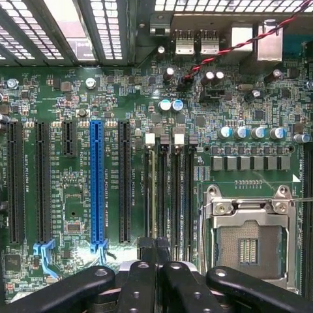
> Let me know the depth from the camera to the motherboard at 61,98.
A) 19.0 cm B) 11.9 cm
A
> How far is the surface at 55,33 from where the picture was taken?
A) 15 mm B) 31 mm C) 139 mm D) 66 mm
C
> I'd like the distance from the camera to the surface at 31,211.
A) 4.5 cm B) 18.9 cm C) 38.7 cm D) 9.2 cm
B
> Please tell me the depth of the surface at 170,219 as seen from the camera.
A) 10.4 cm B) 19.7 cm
B
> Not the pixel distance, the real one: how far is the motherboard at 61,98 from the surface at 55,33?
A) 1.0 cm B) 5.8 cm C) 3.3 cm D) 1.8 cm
B
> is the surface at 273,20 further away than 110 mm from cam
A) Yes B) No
A
